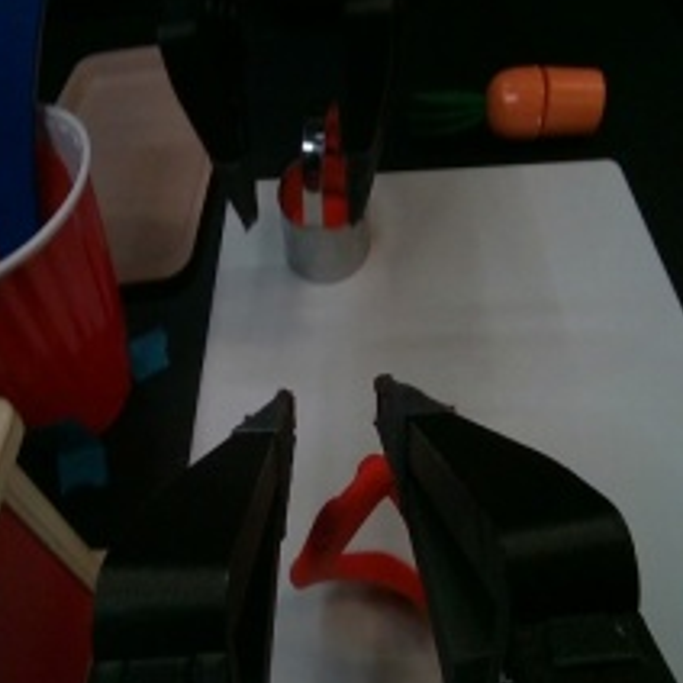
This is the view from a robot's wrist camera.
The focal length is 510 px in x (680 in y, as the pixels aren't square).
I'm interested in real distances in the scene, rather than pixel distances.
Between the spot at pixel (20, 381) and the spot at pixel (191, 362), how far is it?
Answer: about 0.091 meters
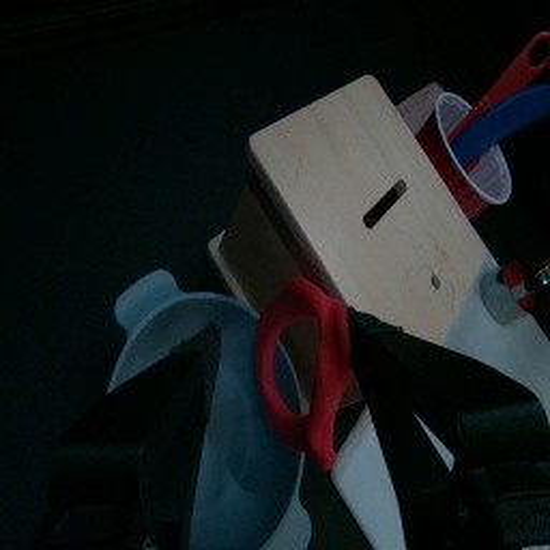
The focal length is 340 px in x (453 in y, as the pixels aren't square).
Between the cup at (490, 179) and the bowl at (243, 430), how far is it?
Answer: about 0.300 meters
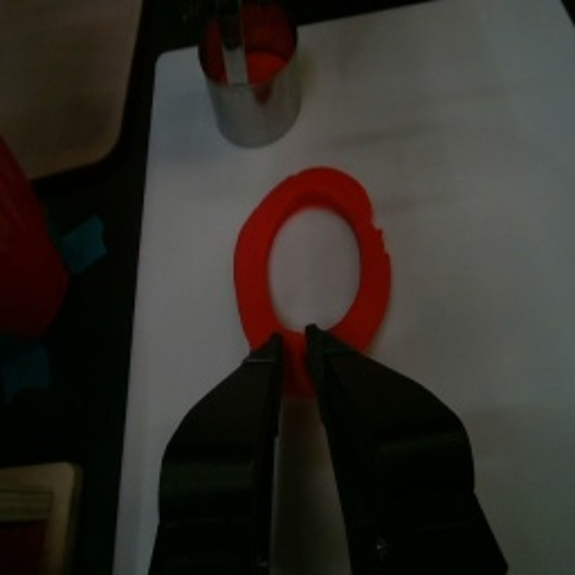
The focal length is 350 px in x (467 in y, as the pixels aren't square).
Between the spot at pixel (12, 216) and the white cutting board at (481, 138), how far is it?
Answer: about 0.239 meters
